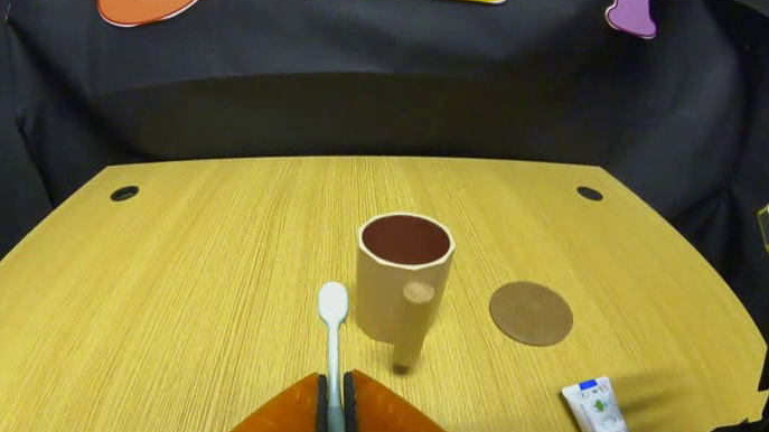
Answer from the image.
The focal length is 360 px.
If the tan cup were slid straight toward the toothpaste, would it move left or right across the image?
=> right
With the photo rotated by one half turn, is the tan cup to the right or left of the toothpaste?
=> right
